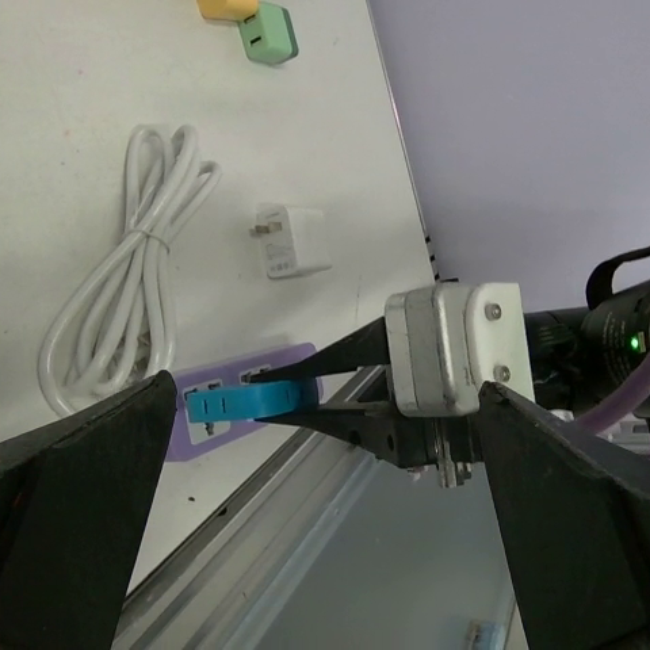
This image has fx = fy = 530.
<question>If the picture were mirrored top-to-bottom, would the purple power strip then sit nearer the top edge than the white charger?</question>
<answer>yes</answer>
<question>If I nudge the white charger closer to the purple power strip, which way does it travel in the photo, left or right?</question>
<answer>left</answer>
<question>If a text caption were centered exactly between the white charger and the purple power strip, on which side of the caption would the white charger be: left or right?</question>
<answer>right</answer>
